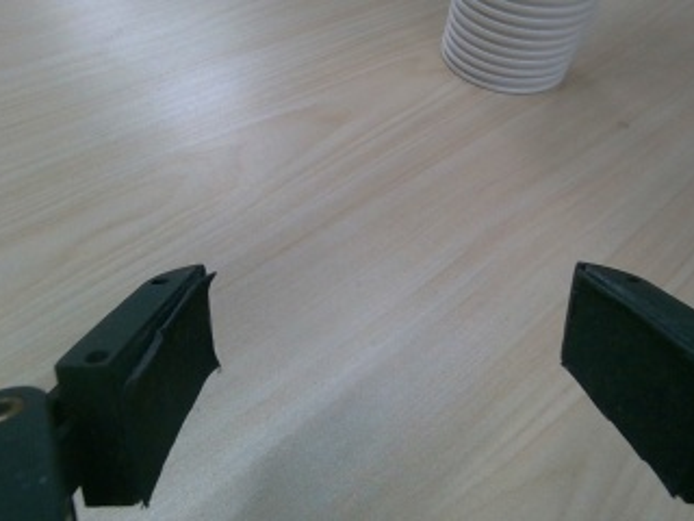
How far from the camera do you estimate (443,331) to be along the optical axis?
17.0cm

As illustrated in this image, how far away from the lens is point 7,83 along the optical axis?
24.2 centimetres

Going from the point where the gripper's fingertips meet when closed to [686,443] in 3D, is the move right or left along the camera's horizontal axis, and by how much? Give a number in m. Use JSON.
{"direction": "right", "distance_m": 0.041}

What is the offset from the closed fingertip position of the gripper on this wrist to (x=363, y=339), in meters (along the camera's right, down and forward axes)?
(-0.003, 0.020, 0.053)

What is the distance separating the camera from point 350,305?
6.88 inches

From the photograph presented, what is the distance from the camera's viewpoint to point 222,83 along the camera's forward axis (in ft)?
0.821

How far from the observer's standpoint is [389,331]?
0.169 metres

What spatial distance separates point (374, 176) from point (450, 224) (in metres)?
0.041

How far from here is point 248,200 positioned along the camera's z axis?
20.2 cm

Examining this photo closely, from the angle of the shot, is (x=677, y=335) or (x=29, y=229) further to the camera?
(x=29, y=229)

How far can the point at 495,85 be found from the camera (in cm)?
25.5

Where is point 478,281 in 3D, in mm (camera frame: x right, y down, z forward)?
(51, 8, 184)

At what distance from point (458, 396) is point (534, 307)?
49mm

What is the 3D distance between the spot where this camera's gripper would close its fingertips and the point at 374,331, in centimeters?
5.8

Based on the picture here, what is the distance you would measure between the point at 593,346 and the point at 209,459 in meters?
0.111

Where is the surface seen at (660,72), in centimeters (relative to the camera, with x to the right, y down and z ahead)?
(18.8, -11.2, 28.1)

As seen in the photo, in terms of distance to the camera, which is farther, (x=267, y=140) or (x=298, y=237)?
(x=267, y=140)

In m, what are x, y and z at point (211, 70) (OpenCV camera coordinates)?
(-0.074, -0.104, 0.257)

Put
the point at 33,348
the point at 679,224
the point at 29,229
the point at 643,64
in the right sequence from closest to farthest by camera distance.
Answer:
the point at 33,348, the point at 29,229, the point at 679,224, the point at 643,64

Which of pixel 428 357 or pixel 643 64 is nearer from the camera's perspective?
pixel 428 357

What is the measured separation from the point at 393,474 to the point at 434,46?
24.3 centimetres

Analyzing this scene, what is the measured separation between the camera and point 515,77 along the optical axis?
0.819ft

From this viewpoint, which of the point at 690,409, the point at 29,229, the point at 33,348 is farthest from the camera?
the point at 29,229

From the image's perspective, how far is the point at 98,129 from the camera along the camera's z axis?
224mm

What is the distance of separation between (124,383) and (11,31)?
11.91 inches

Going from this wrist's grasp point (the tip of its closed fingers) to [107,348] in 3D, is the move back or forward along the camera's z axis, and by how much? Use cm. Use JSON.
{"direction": "back", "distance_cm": 4.6}

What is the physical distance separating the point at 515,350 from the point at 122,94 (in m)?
0.224
